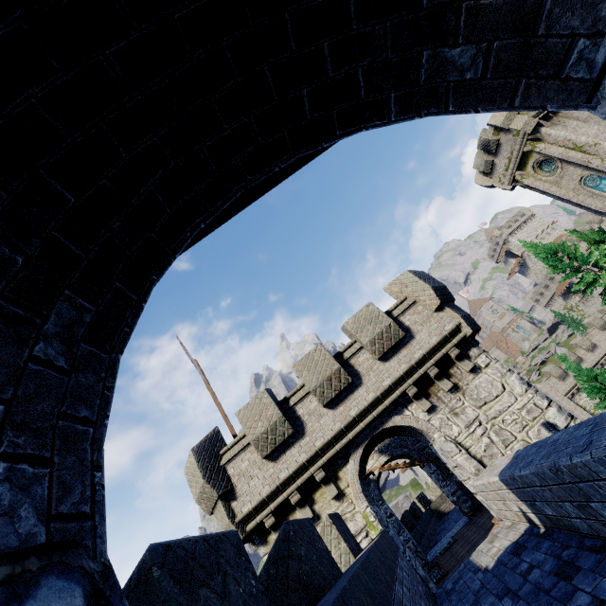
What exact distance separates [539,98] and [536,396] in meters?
10.5

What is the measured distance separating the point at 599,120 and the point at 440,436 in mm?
30893

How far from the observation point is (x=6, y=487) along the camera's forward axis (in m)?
0.88

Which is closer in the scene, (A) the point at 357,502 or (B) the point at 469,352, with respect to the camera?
(A) the point at 357,502

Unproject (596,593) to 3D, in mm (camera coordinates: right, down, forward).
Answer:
(3253, 3221, 3363)

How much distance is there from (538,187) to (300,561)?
3556 centimetres

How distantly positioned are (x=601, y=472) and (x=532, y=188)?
115 ft

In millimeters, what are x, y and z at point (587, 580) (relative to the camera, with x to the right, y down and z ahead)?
(3428, 3348, 3650)

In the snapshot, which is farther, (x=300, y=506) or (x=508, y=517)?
(x=300, y=506)

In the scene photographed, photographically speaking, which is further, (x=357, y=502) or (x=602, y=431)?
(x=357, y=502)

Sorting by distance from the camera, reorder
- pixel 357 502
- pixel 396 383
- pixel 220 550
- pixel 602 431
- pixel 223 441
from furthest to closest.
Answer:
1. pixel 223 441
2. pixel 396 383
3. pixel 357 502
4. pixel 602 431
5. pixel 220 550

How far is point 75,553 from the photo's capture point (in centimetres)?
94

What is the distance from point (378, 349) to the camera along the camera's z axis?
34.9 ft

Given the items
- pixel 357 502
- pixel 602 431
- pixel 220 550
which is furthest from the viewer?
pixel 357 502

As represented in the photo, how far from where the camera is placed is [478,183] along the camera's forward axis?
32406 millimetres

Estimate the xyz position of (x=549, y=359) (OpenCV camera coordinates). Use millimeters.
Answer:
(58307, 13318, 71625)

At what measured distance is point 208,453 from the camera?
34.3ft

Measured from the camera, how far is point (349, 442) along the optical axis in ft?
32.2

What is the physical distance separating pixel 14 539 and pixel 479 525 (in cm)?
1581

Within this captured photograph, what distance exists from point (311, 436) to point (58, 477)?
984 centimetres

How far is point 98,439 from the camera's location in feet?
4.17

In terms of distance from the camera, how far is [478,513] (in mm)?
13805

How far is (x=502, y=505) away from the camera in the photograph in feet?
23.4
